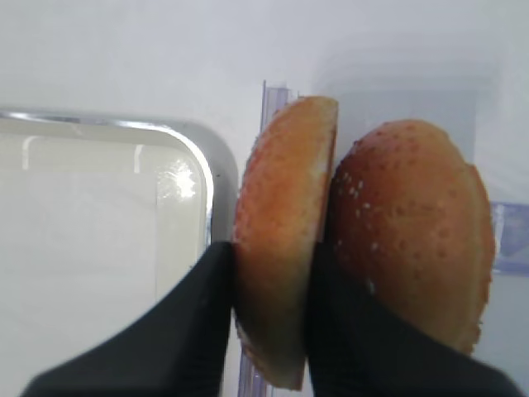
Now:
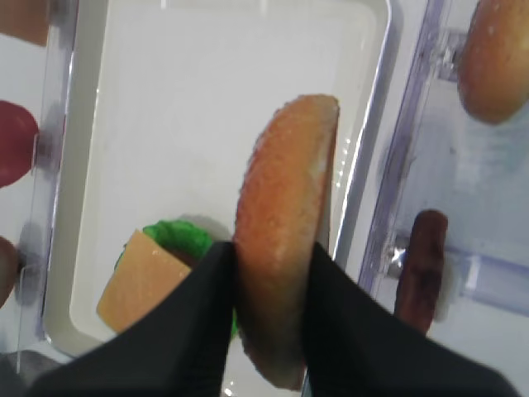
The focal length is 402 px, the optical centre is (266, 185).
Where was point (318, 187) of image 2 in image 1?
moved
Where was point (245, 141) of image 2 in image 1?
[38, 360]
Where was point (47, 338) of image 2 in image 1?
out of view
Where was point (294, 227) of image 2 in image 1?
moved
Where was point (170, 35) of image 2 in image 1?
out of view
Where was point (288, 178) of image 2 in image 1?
moved
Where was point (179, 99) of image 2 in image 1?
out of view
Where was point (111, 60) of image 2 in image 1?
out of view
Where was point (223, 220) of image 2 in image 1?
out of view
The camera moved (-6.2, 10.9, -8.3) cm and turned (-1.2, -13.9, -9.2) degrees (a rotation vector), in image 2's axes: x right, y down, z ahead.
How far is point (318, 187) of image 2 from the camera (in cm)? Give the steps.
Same point in image 1: it moved, so can't triangulate
Depth ≈ 10.5 cm
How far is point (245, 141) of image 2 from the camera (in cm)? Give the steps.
Same point in image 1: (38, 360)
Lens distortion: small
With the camera's turn undone = (38, 360) rotated by (1.2, 13.9, 9.2) degrees = (133, 306)
Disparity in y = 306 - 141 = 165 px
Pixels from centre = 306 - 185 = 121 px
Depth = (focal length × move down - pixels from centre × move ahead) / disparity = (402 × 10.9 - 121 × (-8.3)) / 165 = (4381.8 - (-1004.3)) / 165 = 5386.1 / 165 = 32.6 cm
